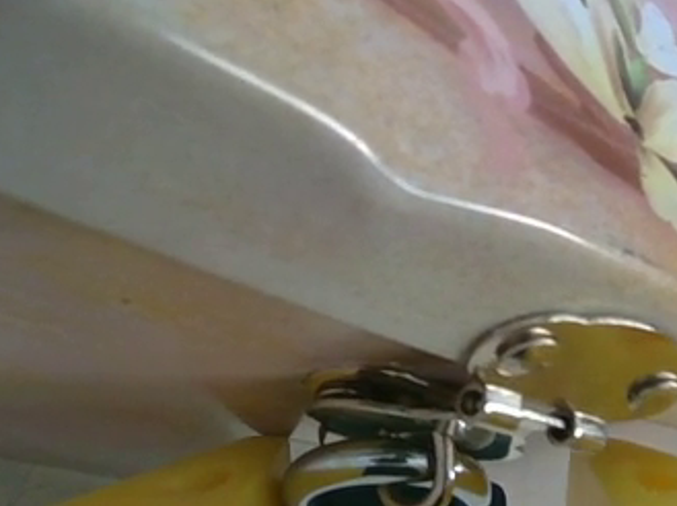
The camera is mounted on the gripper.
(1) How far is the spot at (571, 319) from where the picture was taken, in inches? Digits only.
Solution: 2.4
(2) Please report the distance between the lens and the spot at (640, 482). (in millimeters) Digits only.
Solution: 77
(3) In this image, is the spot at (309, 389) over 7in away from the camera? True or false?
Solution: False.
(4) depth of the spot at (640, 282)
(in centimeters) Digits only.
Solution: 5.9
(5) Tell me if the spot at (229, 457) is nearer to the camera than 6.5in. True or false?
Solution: True.
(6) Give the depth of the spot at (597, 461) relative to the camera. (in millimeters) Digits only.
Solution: 83
